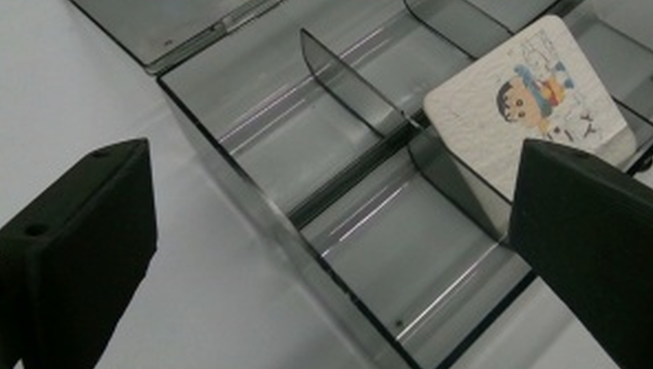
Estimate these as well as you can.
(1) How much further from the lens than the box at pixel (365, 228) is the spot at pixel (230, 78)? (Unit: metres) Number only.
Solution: 0.031
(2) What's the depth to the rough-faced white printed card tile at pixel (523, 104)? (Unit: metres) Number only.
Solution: 0.165
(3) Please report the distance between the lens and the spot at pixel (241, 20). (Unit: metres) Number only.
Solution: 0.164
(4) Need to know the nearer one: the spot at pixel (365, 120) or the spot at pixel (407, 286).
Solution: spot at pixel (407, 286)
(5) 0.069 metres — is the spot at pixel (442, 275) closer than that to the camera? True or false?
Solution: false
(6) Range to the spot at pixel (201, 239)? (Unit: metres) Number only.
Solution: 0.176
